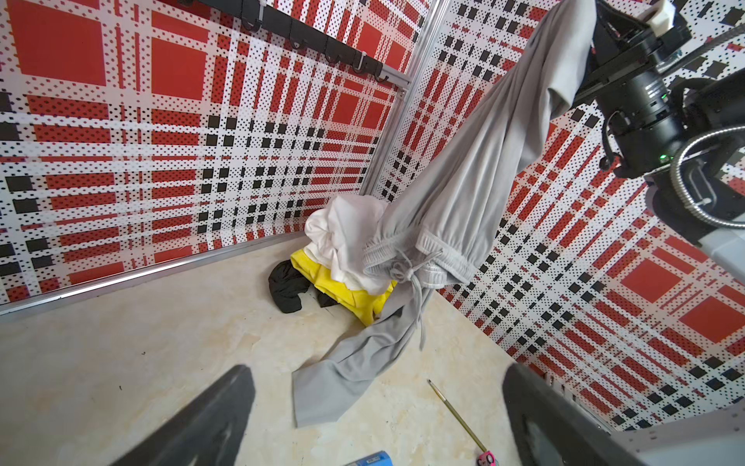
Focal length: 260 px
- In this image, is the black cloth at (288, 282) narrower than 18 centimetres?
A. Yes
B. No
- A
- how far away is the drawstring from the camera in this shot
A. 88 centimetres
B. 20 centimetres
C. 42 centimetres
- C
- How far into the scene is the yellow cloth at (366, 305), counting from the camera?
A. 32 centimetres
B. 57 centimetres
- B
